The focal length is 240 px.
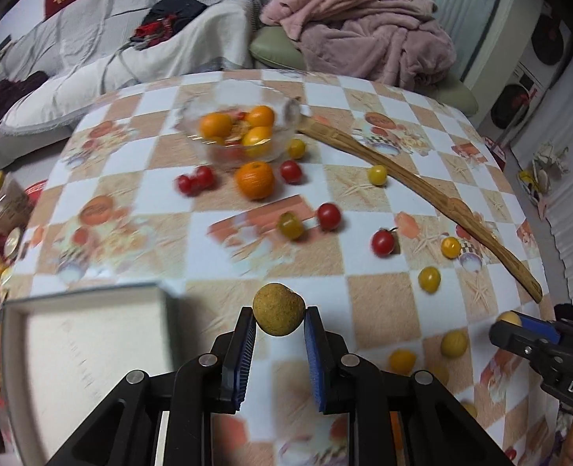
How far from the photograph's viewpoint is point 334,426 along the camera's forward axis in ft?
0.44

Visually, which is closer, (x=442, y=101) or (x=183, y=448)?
(x=183, y=448)

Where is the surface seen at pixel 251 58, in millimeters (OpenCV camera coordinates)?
(-122, -646, 718)

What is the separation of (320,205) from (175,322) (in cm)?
16.3

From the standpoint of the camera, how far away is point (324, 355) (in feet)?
0.26

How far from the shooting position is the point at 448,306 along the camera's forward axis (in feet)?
0.63

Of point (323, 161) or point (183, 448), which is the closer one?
point (183, 448)

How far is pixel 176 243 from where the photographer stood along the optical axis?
0.638ft

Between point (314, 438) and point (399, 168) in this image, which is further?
point (399, 168)

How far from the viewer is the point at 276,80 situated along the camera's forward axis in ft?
1.10

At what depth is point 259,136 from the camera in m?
0.22

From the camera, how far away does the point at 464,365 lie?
0.530ft

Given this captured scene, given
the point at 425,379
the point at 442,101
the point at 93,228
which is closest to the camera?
the point at 425,379

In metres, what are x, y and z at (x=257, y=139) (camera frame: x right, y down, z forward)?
(-0.027, -0.090, 0.221)

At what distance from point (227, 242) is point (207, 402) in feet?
0.49

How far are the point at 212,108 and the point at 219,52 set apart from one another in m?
0.72

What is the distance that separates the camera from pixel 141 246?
0.19m

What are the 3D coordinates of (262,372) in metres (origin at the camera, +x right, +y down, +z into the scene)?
(-0.017, 0.099, 0.152)

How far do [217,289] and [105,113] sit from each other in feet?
1.21

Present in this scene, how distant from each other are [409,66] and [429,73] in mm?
127

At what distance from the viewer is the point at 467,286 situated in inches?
8.02

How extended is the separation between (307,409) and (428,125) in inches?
17.54

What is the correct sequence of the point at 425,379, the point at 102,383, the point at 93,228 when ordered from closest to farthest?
the point at 425,379
the point at 102,383
the point at 93,228
